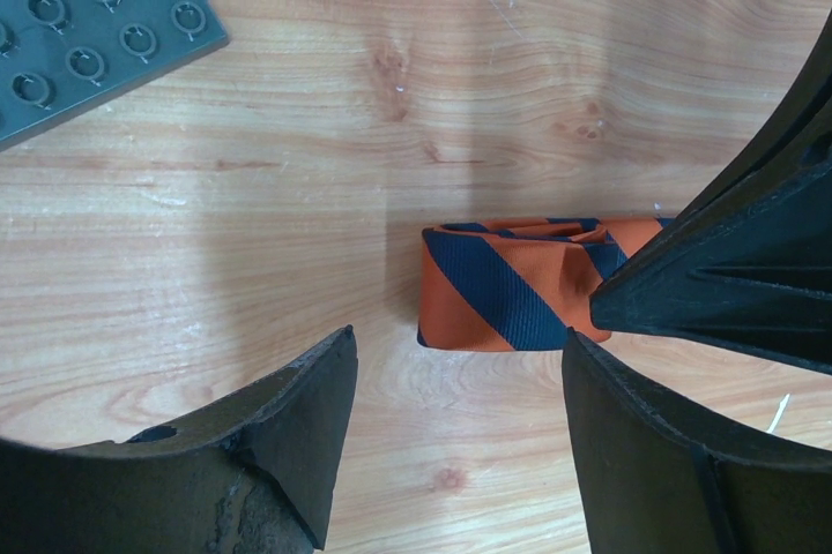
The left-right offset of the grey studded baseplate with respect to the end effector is 0.116 m left.
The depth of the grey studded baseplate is 0.144 m.
